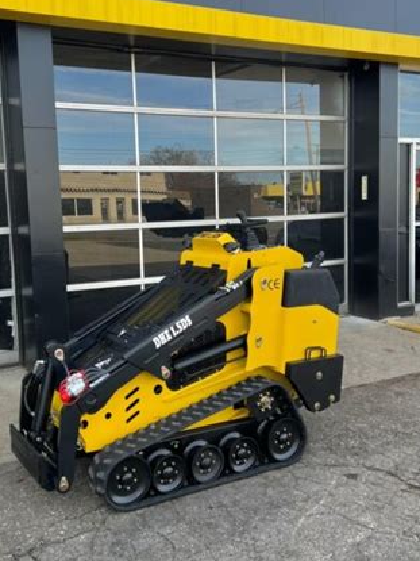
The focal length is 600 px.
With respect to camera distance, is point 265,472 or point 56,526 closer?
point 56,526

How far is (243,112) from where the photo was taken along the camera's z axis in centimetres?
808

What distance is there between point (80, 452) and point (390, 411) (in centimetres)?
293

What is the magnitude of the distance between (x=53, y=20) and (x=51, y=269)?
2.53m

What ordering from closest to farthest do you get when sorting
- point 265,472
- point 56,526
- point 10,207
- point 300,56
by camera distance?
point 56,526 → point 265,472 → point 10,207 → point 300,56

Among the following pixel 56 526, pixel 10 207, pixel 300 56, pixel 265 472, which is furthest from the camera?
pixel 300 56

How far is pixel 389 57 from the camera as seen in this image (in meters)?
8.46

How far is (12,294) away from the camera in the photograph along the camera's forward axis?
6.69 metres

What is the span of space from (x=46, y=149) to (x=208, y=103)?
256 centimetres

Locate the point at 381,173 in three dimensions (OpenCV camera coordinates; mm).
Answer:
(2416, -1512, 8667)

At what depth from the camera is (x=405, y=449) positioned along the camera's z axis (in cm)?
459

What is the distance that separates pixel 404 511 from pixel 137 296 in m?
2.30

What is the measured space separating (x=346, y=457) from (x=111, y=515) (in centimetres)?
179

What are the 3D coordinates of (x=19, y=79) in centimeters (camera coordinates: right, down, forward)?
(-193, -204, 595)

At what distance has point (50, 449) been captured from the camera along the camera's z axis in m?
3.66

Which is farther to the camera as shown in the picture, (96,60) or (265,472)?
(96,60)

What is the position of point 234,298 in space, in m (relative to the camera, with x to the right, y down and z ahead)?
(0.16, 0.12, 3.98)

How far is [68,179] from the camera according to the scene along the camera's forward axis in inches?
269

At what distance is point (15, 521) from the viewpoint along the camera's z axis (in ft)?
11.5

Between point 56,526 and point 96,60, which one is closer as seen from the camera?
point 56,526

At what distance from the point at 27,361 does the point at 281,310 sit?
3555 millimetres

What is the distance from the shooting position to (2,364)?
21.9 ft

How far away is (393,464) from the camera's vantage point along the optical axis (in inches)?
170
